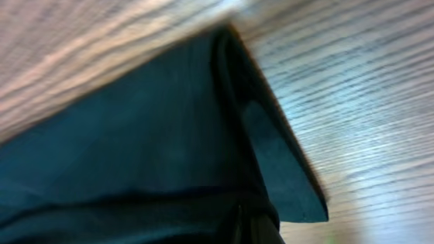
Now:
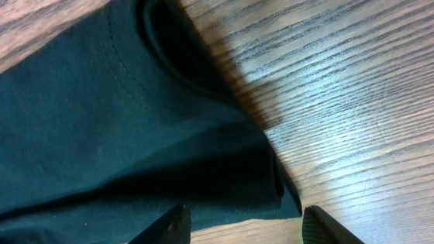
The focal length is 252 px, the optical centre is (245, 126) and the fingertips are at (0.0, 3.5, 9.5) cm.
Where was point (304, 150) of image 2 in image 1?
[338, 160]
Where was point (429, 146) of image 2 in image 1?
out of view
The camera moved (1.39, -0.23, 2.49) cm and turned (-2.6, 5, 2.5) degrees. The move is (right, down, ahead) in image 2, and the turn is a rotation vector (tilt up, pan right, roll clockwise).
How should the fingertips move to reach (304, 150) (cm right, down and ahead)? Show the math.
Same point in image 1: (338, 160)
Lens distortion: small, but there's too little parallax to triangulate reliably
Depth ~ 15.7 cm
Right of the camera = (x - centre x) * depth / focal length = (304 - 245) * 15.7 / 252 = 3.7 cm
Down from the camera = (y - centre y) * depth / focal length = (150 - 126) * 15.7 / 252 = 1.5 cm
From the fingertips = (right, down, depth) - fingertips = (3.7, 1.5, 15.7) - (0.0, 3.5, 9.5) = (3.7, -2.0, 6.2) cm
Is that point where the fingertips would close? no
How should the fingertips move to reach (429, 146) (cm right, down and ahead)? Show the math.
Same point in image 1: out of view, so can't triangulate
Depth ~ 14.9 cm
Right of the camera = (x - centre x) * depth / focal length = (429 - 245) * 14.9 / 252 = 10.9 cm
Down from the camera = (y - centre y) * depth / focal length = (146 - 126) * 14.9 / 252 = 1.2 cm
From the fingertips = (right, down, depth) - fingertips = (10.9, 1.2, 14.9) - (0.0, 3.5, 9.5) = (10.9, -2.3, 5.4) cm
Is that point where the fingertips would close? no
